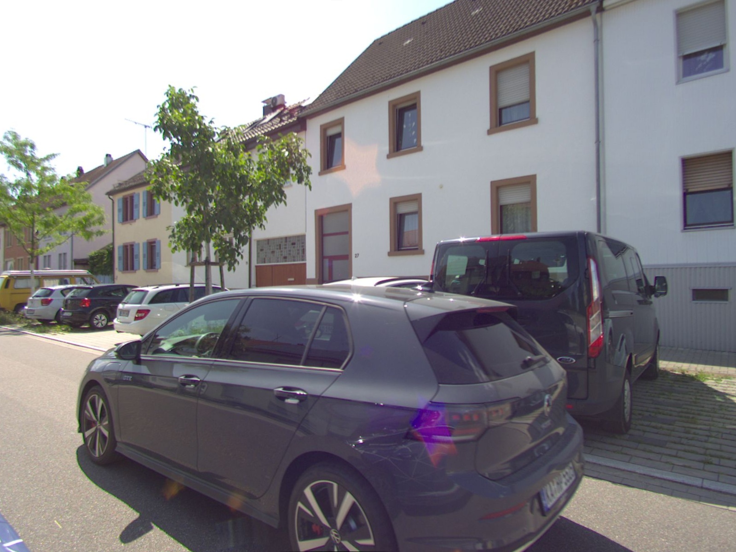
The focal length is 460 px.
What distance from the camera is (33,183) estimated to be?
16.3 metres

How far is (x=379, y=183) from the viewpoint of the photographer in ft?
48.7

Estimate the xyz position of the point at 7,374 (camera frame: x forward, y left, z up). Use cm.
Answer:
(760, 627, -166)

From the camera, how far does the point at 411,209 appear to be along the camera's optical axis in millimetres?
14299

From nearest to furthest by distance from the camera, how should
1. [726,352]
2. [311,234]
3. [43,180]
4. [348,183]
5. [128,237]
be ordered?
[726,352] < [348,183] < [311,234] < [43,180] < [128,237]

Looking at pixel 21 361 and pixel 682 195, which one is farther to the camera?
pixel 682 195

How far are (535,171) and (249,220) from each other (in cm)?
719

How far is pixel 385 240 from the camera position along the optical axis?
48.3 feet

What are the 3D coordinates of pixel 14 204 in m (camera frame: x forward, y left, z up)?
(16.64, 13.44, 2.67)

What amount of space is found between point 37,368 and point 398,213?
10.2 meters

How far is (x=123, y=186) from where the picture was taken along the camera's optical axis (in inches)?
1135

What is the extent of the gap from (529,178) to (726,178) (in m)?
3.83

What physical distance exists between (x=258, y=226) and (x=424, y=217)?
564 centimetres

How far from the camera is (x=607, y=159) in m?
10.8

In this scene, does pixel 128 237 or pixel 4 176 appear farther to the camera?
pixel 128 237

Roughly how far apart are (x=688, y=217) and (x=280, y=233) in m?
12.9

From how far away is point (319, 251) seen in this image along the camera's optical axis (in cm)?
1668

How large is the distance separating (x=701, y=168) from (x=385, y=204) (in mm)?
7945

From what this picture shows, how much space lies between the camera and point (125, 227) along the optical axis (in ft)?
89.0

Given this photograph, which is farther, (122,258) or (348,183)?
(122,258)

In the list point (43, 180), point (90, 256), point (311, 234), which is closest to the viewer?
point (311, 234)

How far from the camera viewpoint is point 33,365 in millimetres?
8430

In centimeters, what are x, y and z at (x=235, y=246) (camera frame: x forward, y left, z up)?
(912, 268, 58)
